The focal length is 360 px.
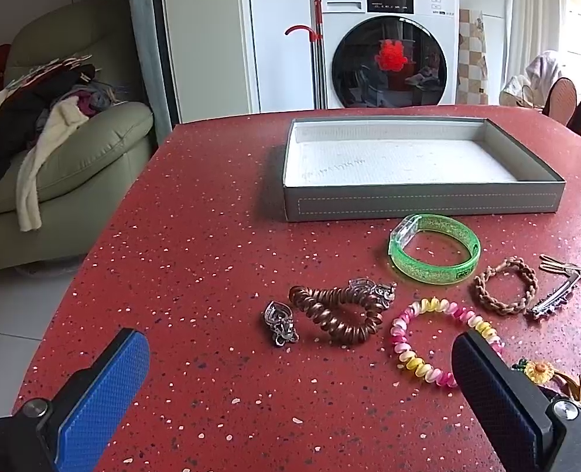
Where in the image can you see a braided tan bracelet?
(505,284)

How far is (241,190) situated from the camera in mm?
390

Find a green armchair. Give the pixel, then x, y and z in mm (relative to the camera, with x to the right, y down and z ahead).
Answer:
(60,154), at (-677, -233, 885)

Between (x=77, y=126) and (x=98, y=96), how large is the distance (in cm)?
16.2

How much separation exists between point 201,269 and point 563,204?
0.380 meters

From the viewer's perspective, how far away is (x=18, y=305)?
3.342ft

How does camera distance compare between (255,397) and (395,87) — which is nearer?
(255,397)

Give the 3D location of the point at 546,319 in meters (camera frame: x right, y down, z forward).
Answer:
(0.177, 0.059, 0.200)

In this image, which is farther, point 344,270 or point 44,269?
point 44,269

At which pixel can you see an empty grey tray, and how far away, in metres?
(418, 199), 0.304 metres

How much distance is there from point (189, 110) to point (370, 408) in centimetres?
120.1

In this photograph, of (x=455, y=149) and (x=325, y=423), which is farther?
(x=455, y=149)

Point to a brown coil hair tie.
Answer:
(335, 313)

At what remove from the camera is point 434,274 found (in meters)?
0.240

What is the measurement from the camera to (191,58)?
3.494 ft

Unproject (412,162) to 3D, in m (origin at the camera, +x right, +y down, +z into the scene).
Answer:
(0.146, -0.087, 0.408)

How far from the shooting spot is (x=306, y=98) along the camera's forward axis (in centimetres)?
144.7

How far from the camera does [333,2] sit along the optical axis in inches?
46.32

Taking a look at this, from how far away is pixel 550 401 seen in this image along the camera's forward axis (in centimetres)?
6.4

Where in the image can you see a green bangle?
[434,246]

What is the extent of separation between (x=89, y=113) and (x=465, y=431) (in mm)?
1259

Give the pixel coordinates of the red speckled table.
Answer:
(270,459)

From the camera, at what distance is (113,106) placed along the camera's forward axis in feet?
3.475
